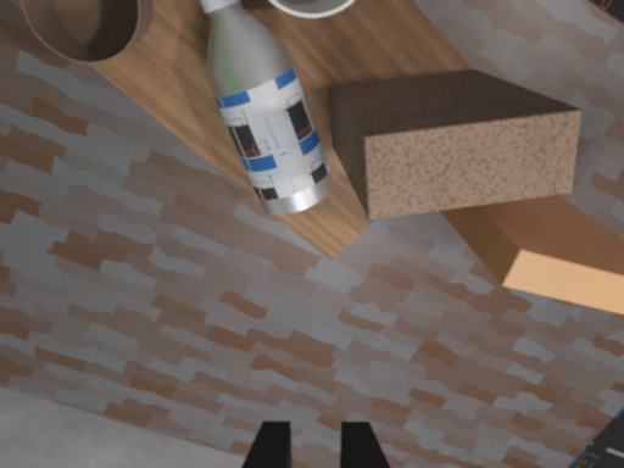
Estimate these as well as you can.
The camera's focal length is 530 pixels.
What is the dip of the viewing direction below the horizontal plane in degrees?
64 degrees
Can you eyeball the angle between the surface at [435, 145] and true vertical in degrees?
90 degrees
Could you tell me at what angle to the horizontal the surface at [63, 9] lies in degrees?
1 degree
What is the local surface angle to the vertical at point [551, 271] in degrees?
90 degrees
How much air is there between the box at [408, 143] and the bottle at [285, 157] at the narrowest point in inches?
0.4 in
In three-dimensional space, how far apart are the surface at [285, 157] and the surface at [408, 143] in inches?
5.1 in
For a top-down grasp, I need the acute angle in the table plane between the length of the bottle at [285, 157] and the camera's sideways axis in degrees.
70 degrees
